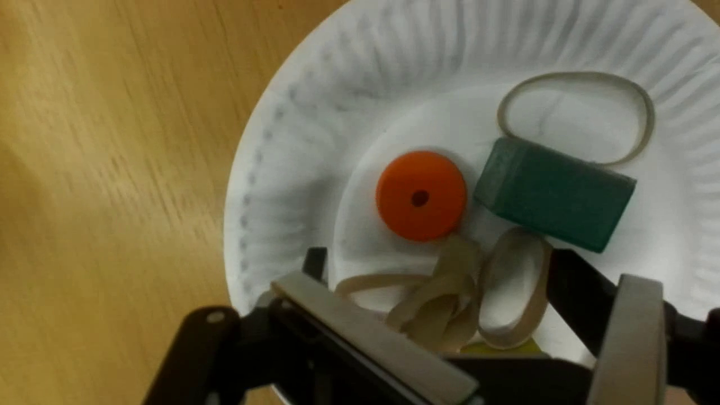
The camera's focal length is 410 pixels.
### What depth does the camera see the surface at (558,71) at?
That's 16.8 centimeters.

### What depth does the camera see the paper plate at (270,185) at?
That's 17.6 centimeters.

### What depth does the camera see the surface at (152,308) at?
That's 20.7 centimeters.

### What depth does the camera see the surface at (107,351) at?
That's 21.3 centimeters.

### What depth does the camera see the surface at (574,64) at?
That's 16.6 centimeters.

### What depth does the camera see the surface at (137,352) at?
That's 21.2 centimeters.

